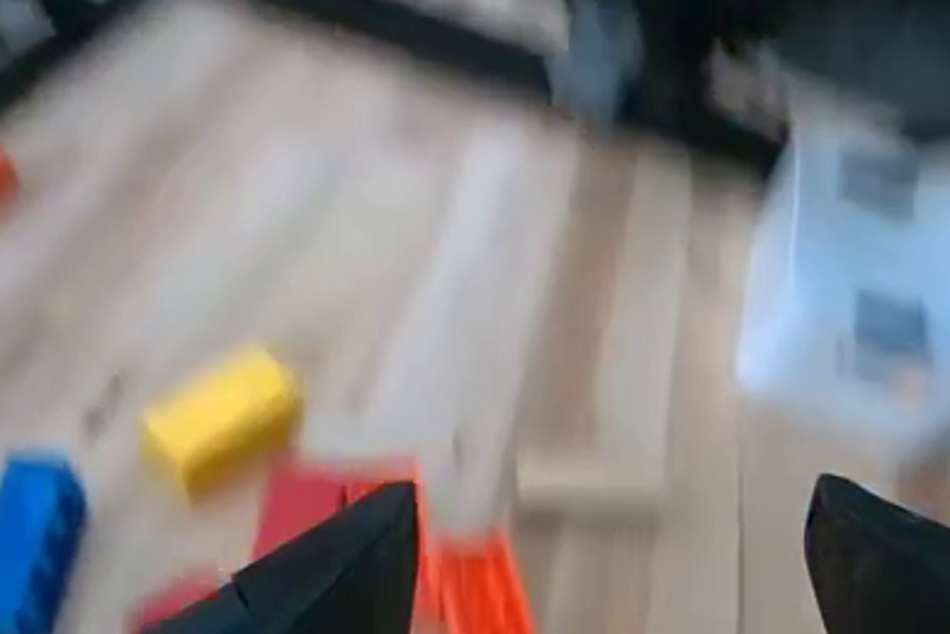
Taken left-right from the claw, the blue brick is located 18.6 cm left.
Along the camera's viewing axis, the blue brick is 27.0 cm out.
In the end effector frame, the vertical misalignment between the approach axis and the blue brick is 8.7 cm down.
